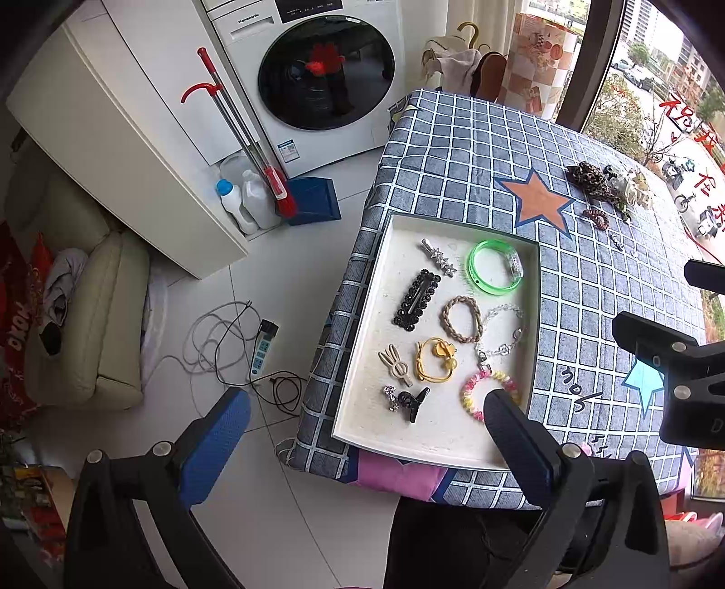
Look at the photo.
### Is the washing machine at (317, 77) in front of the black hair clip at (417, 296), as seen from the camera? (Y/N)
N

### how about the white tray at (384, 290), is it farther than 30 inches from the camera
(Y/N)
N

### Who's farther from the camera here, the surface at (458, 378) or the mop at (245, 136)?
The mop at (245, 136) lies farther out.

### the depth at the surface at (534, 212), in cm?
Approximately 37.3 centimeters.

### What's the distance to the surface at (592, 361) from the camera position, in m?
0.291 meters from the camera.

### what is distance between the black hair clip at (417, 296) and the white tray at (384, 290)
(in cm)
Roughly 4.4 centimeters in a straight line.

